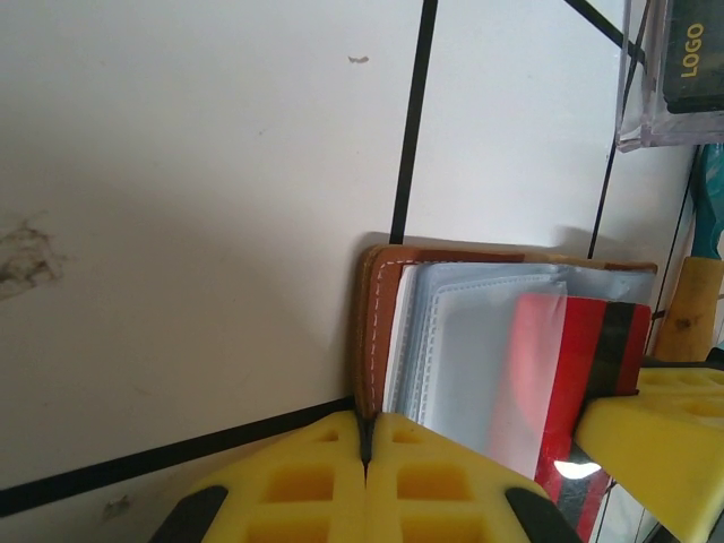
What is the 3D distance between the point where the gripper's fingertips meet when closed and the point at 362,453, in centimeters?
2.0

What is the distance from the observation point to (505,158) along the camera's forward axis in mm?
111

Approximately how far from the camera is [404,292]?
3.53 inches

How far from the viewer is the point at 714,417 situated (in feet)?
0.40

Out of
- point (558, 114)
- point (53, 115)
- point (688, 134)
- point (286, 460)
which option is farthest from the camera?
point (688, 134)

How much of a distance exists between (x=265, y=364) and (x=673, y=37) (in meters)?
0.16

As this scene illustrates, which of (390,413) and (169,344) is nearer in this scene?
(169,344)

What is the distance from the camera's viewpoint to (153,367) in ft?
0.21

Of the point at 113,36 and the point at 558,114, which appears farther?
the point at 558,114

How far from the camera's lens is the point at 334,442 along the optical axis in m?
0.08

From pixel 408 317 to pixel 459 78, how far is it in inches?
2.02

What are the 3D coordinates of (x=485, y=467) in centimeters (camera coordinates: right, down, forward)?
(1.9, 3.0, 6.9)

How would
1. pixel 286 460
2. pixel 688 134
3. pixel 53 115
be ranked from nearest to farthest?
pixel 53 115 < pixel 286 460 < pixel 688 134

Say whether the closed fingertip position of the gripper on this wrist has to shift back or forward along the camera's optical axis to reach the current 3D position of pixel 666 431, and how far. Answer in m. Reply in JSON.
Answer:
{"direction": "forward", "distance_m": 0.025}

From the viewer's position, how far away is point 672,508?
11.7 centimetres

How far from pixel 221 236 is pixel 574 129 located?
4.38 inches

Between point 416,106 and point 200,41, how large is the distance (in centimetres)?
4.3

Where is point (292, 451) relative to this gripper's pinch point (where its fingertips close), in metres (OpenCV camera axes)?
(-0.013, -0.005, -0.020)

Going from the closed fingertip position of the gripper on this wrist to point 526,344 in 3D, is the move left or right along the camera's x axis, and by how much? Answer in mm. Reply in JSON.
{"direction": "right", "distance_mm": 42}

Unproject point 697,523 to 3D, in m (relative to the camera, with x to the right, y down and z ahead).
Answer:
(0.086, 0.063, 0.113)

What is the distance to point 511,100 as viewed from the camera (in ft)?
0.35

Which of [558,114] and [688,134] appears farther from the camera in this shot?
[688,134]

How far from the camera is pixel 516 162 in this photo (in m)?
0.12

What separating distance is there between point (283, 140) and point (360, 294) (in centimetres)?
3.3

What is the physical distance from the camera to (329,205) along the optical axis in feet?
0.26

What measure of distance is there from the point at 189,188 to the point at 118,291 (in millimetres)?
17

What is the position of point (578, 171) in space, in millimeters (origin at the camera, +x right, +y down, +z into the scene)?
(68, -32, 138)
